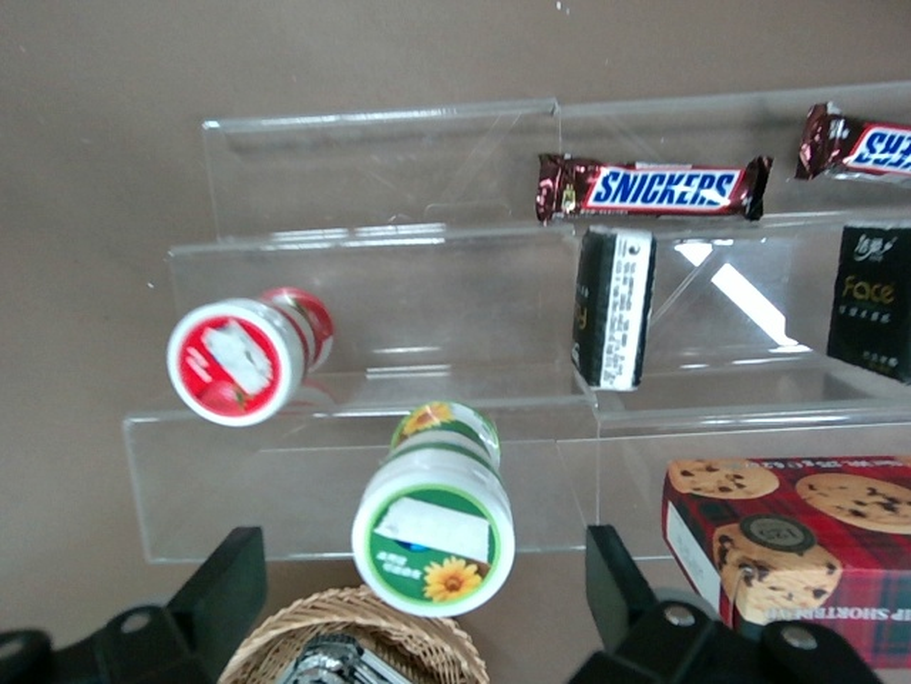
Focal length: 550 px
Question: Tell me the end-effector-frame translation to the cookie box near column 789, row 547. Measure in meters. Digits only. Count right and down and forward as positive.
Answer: 0.124, 0.022, 0.033

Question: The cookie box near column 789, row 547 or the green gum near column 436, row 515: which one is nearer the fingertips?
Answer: green gum

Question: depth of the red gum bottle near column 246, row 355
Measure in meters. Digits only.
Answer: 0.234

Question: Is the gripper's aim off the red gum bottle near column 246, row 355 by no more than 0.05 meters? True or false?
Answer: false

